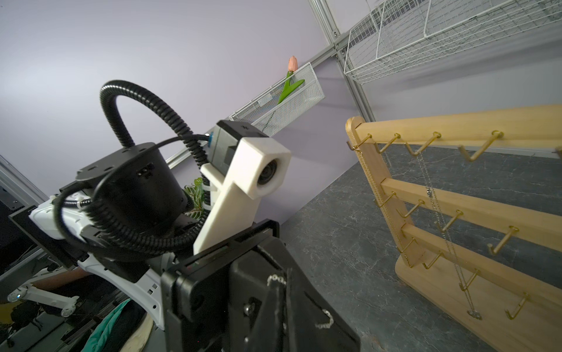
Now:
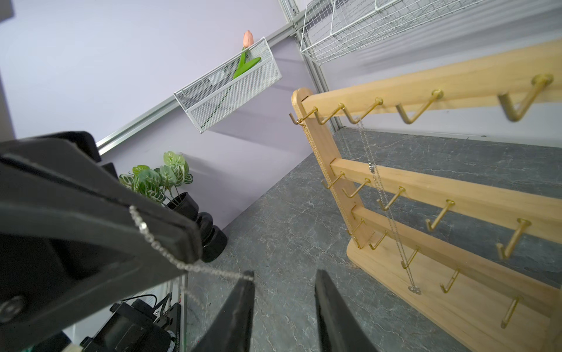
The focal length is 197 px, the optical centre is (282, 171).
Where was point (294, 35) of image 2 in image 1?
[335, 55]
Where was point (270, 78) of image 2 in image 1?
[312, 97]
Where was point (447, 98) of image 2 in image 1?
[508, 138]
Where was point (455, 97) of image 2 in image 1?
[515, 138]
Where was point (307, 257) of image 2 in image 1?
[352, 271]
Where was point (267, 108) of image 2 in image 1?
[308, 124]
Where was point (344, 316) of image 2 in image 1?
on the gripper
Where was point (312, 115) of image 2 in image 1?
[366, 142]
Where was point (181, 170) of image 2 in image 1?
hidden
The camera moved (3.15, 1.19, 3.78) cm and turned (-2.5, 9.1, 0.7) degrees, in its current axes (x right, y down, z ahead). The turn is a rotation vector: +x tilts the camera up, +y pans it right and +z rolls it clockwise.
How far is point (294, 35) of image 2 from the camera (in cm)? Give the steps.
In image 1: (335, 55)
Lens distortion: small, but non-square pixels can throw off triangulation
Depth by eye ~ 67.7 cm
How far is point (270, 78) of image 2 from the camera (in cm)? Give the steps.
In image 1: (312, 97)
Lens distortion: small, but non-square pixels can throw off triangulation
Depth by eye ~ 53.4 cm
